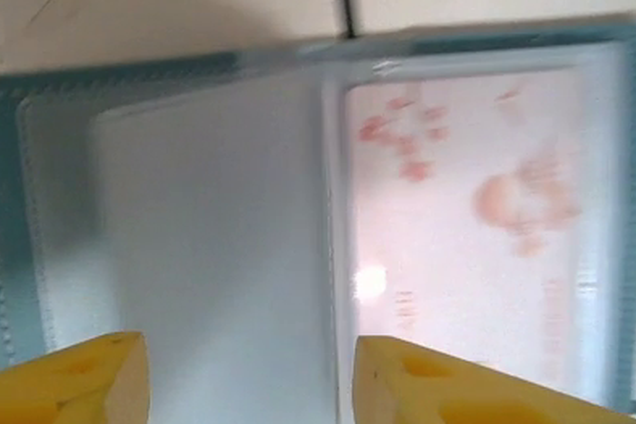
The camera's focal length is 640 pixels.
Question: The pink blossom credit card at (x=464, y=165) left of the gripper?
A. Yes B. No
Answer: B

